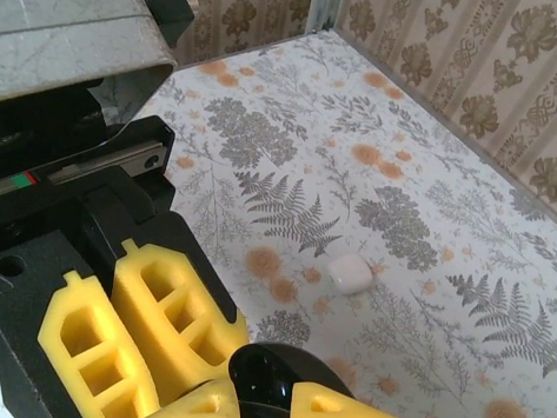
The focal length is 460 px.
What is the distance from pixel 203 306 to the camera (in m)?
0.13

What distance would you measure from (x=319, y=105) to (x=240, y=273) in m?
0.32

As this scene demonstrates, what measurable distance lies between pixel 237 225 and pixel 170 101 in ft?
0.78

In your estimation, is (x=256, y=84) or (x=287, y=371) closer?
(x=287, y=371)

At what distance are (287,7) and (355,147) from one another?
35.3cm

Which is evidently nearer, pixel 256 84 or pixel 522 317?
pixel 522 317

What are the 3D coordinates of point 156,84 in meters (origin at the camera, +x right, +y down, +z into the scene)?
(-0.024, -0.025, 0.091)

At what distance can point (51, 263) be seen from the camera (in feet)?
0.37

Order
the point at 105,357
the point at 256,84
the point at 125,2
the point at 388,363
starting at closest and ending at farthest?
the point at 125,2, the point at 105,357, the point at 388,363, the point at 256,84

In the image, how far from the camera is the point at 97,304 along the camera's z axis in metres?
0.11

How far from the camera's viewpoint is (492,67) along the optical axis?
2.216 ft

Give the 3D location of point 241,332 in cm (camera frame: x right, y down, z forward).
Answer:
(-1.1, 3.7, 13.7)

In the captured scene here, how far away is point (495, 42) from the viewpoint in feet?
2.17

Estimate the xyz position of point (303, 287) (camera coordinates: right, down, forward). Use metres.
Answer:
(0.027, 0.087, 0.506)

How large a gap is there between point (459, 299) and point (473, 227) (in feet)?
0.38

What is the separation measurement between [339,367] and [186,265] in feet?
1.19

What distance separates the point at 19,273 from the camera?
11.1 cm

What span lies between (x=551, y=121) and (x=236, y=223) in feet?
1.46

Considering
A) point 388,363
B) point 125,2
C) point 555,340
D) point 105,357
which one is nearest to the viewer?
point 125,2

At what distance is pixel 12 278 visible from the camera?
107 millimetres

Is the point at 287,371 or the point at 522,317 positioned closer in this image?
the point at 287,371

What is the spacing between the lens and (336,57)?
2.623 ft

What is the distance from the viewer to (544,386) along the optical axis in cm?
47.6
